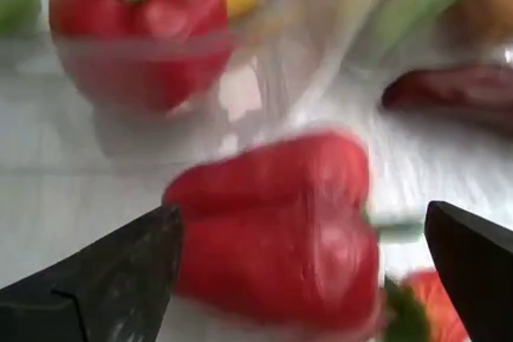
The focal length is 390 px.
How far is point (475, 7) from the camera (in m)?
0.224
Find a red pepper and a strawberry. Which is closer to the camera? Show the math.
Red pepper: at (283, 234), depth ≈ 11.1 cm
Strawberry: at (424, 313), depth ≈ 13.9 cm
Depths: 11.1 < 13.9
Answer: red pepper
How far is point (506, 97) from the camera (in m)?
0.188
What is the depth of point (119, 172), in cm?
18.1
